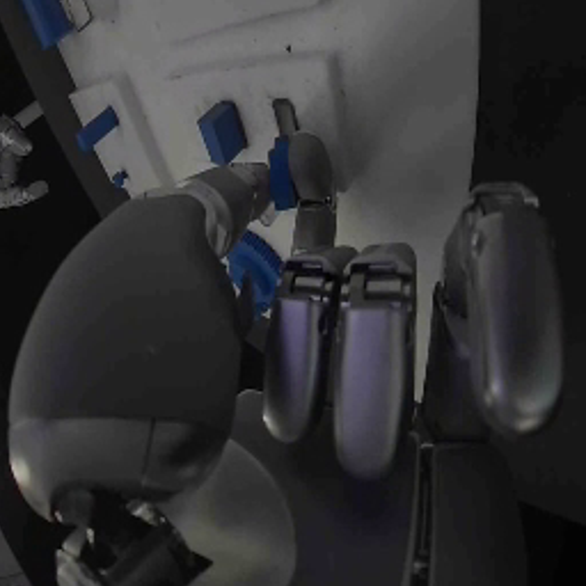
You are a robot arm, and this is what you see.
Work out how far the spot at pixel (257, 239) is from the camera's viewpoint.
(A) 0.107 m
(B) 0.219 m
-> B
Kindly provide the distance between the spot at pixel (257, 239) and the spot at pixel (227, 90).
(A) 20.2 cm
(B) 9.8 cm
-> B
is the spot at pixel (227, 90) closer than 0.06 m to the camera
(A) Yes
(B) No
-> B
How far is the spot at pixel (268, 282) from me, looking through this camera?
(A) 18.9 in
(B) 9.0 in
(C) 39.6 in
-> B
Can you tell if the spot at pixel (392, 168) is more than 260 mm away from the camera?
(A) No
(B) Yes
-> A
